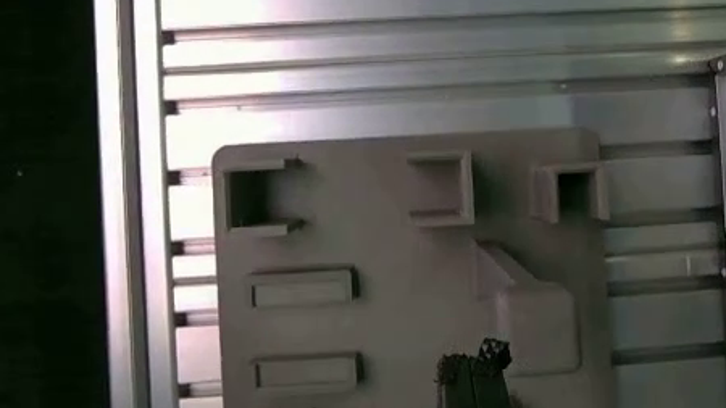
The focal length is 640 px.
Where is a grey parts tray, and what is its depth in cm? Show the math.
Pixel: (373, 257)
Edge pixels: (220, 303), (603, 283)
Size in the image = √((603 − 220)² + (303 − 283)²) = 384 px
Real size ≈ 21.5 cm
Depth = focal length × real size / size in the image = 640 × 21.5 / 384 = 35.8 cm
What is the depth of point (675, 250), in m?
0.374
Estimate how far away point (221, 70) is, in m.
0.364
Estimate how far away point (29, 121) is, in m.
1.146
